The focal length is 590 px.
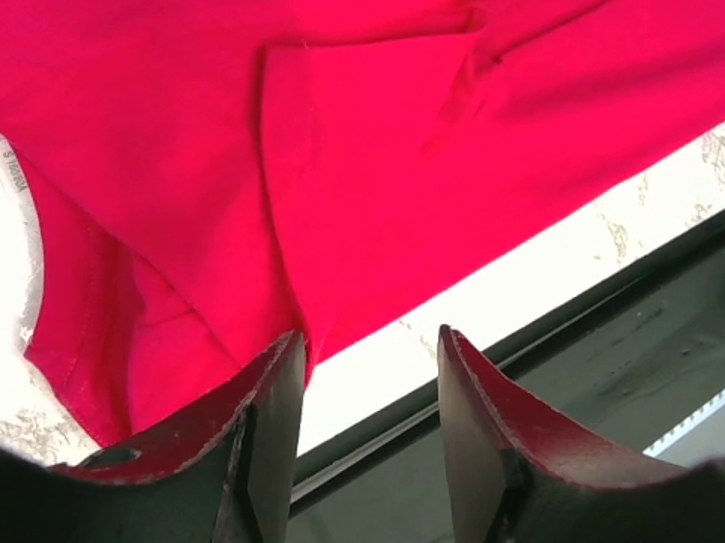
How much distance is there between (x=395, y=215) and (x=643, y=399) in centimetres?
24.7

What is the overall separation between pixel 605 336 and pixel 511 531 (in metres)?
0.343

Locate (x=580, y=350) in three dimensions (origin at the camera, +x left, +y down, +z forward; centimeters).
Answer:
(-13.9, 5.0, 37.2)

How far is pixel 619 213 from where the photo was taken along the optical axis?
36.3 cm

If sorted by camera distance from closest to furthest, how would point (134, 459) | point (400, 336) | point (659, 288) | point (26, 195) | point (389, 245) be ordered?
point (134, 459) → point (26, 195) → point (389, 245) → point (400, 336) → point (659, 288)

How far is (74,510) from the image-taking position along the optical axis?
0.140ft

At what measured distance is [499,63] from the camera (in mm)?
295

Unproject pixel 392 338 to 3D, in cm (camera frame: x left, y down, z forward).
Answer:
(-1.6, 3.5, 31.3)

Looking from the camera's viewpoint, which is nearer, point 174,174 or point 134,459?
point 134,459

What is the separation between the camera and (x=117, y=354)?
24.0 centimetres

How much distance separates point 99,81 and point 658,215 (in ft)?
1.094

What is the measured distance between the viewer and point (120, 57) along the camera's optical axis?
222 mm

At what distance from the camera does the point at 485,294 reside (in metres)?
0.332

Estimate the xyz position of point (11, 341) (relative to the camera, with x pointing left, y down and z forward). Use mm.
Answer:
(141, 28, 237)

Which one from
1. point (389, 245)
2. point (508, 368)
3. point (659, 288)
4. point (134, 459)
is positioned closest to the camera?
point (134, 459)

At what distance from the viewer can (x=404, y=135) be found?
277mm

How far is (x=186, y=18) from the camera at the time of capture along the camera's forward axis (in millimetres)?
229

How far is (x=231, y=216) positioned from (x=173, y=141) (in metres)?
0.038

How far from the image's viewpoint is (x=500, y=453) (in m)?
0.074

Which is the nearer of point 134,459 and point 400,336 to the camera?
point 134,459

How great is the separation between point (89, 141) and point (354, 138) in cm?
10.9

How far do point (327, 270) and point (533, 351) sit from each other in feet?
0.511

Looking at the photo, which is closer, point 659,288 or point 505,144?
point 505,144
